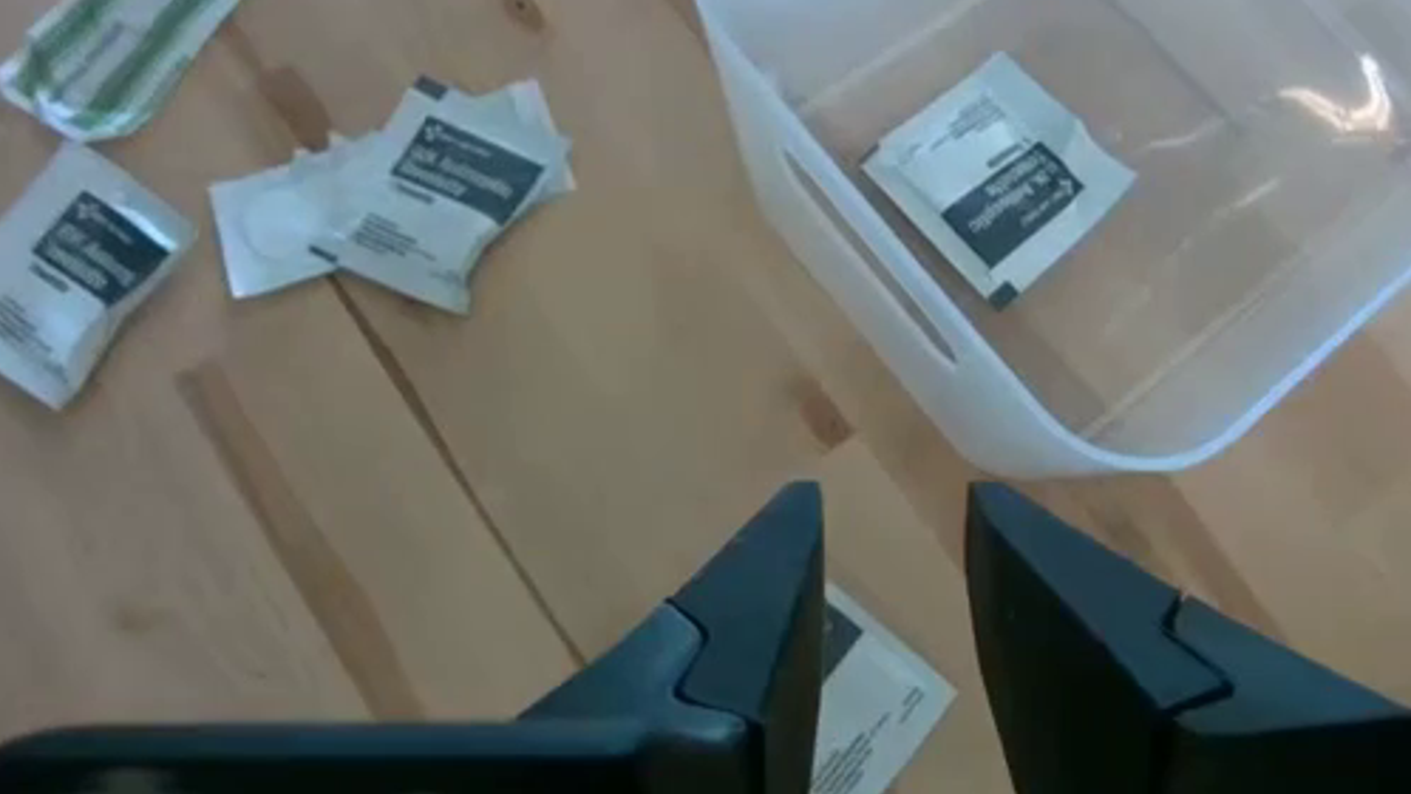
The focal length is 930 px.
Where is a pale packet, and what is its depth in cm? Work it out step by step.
Location: (446, 177)
Endpoints: (378, 281), (488, 116)
Apparent span = sqrt((488 - 378)^2 + (281 - 116)^2) = 198 px
Real span ≈ 5.4 cm
Depth = focal length * real span / apparent span = 930 * 5.4 / 198 = 25.4 cm
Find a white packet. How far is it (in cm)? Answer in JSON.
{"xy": [35, 296], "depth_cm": 23.0}
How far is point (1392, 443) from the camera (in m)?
0.248
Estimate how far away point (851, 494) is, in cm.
23.4
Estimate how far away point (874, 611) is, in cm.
22.7
